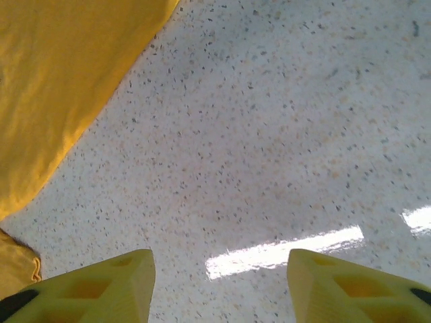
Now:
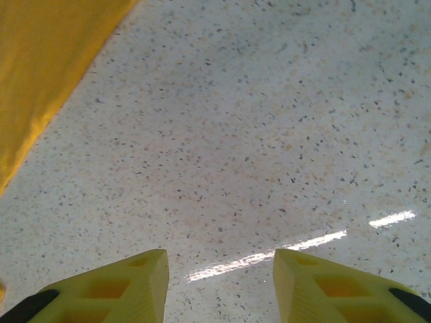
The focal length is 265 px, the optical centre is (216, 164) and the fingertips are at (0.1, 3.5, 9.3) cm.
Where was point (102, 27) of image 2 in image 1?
[135, 45]
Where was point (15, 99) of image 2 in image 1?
[47, 113]
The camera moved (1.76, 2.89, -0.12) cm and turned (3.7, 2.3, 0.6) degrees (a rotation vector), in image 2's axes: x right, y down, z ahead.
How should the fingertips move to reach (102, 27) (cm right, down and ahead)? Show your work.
In image 1: (135, 45)
Lens distortion: small
Corrected for the turn = (135, 45) rotated by (-3.7, -2.3, -0.6) degrees = (124, 65)
Parallax in y = 65 − 27 = 38 px
Pixels from centre = 65 − 164 = -99 px
Depth = (focal length × move down − pixels from centre × move ahead) ÷ parallax = (265 × 2.89 − (-99) × (-0.12)) ÷ 38 = (765.85 − 11.88) ÷ 38 = 753.97 ÷ 38 = 19.8 cm
Right of the camera = (x − centre x) × depth ÷ focal length = (102 − 216) × 19.8 ÷ 265 = -8.5 cm
Down from the camera = (y − centre y) × depth ÷ focal length = (27 − 164) × 19.8 ÷ 265 = -10.2 cm
Offset = (right, down, depth) − fingertips = (-8.5, -10.2, 19.8) − (0.1, 3.5, 9.3) = (-8.6, -13.7, 10.5) cm
Between the fingers? no
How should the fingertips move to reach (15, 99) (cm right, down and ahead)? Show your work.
In image 1: (47, 113)
Lens distortion: small
Corrected for the turn = (47, 113) rotated by (-3.7, -2.3, -0.6) degrees = (33, 131)
Parallax in y = 131 − 99 = 32 px
Pixels from centre = 131 − 164 = -33 px
Depth = (focal length × move down − pixels from centre × move ahead) ÷ parallax = (265 × 2.89 − (-33) × (-0.12)) ÷ 32 = (765.85 − 3.96) ÷ 32 = 761.89 ÷ 32 = 23.8 cm
Right of the camera ≈ -18.4 cm
Down from the camera ≈ -5.9 cm
Offset = (right, down, depth) − fingertips = (-18.4, -5.9, 23.8) − (0.1, 3.5, 9.3) = (-18.5, -9.4, 14.5) cm
Between the fingers? no
